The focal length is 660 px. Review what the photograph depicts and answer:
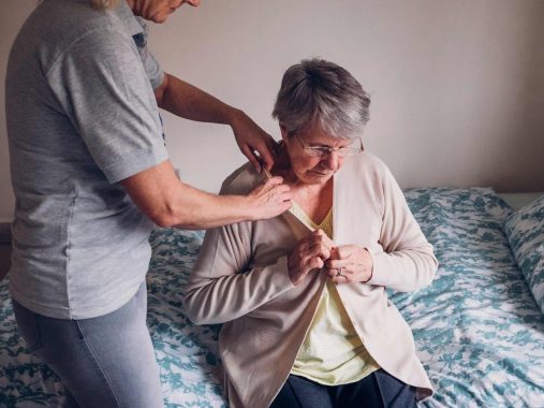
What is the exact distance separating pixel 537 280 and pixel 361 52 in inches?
43.6

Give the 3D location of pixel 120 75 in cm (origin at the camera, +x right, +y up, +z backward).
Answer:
(-25, 21, -107)

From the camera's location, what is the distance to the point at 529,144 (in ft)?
8.68

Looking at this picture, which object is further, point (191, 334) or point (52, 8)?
point (191, 334)

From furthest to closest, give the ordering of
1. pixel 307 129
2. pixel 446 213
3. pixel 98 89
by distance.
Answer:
1. pixel 446 213
2. pixel 307 129
3. pixel 98 89

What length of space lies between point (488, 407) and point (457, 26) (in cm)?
150

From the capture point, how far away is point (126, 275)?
1.25 metres

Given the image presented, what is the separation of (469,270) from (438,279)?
0.13 metres

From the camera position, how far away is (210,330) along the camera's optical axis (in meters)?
1.74

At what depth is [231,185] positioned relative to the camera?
61.7 inches

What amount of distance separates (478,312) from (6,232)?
75.9 inches

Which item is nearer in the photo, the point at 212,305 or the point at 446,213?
the point at 212,305

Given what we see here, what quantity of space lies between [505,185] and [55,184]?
2.07m

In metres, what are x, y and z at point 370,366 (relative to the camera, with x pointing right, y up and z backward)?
(0.23, -0.38, -1.53)

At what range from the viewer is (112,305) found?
123 centimetres

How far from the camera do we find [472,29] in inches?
97.5

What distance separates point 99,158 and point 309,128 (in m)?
0.53

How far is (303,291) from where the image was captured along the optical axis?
1.53 meters

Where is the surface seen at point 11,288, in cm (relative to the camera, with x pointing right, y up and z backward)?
(-51, -16, -130)

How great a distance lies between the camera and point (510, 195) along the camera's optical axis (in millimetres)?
2636

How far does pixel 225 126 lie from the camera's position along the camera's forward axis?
2634mm

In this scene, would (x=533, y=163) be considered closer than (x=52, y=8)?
No

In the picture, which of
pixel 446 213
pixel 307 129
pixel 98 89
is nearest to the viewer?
pixel 98 89
